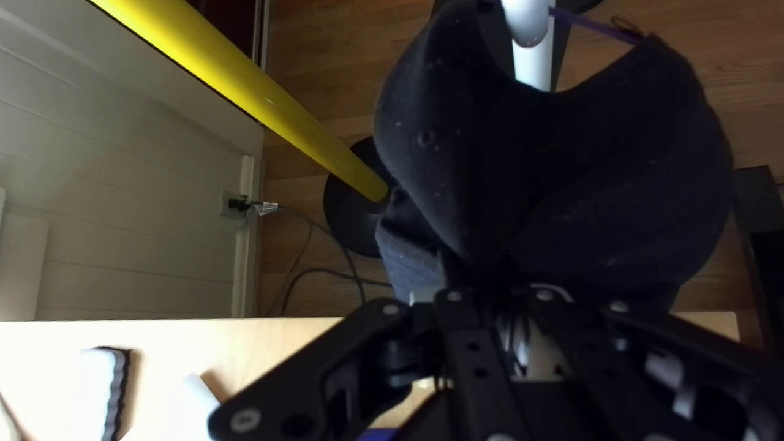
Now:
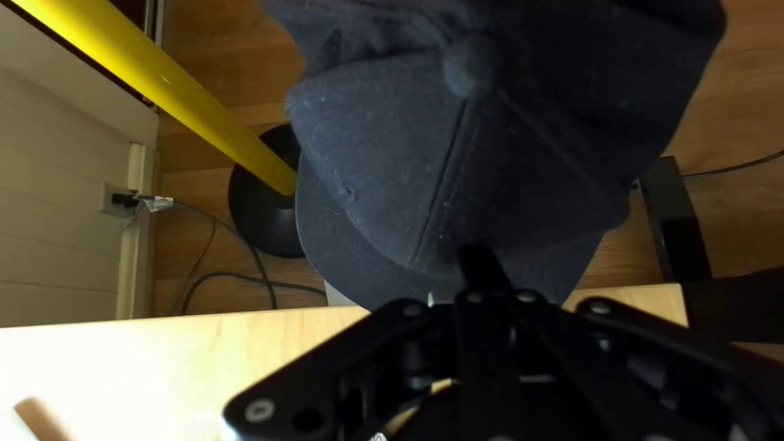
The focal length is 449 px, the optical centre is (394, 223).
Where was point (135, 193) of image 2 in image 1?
[246, 199]
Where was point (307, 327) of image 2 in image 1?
hidden
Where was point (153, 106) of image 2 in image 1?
[259, 122]
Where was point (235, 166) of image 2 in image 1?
[329, 175]
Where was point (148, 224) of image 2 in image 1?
[256, 225]
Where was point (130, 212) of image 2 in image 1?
[242, 215]
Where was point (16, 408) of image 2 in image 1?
[201, 377]
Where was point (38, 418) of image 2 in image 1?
[216, 384]
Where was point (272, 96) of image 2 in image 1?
[361, 109]
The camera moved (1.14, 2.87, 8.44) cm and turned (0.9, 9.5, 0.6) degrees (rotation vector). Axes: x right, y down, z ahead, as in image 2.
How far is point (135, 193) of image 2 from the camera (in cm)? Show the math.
Same point in image 1: (246, 199)
Lens distortion: small
With the camera's turn undone = (246, 199) rotated by (-0.9, -9.5, -0.6) degrees = (158, 207)
Disparity in x = 158 − 135 = 23 px
Pixels from centre = 158 − 394 = -236 px
Depth = (focal length × move right − pixels from centre × move ahead) / disparity = (449 × 1.14 − (-236) × 8.44) / 23 = (511.86 − (-1991.84)) / 23 = 2503.7 / 23 = 108.9 cm
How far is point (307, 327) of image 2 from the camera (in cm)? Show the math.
Same point in image 1: hidden, so can't triangulate
Depth by eye ≈ 31.5 cm
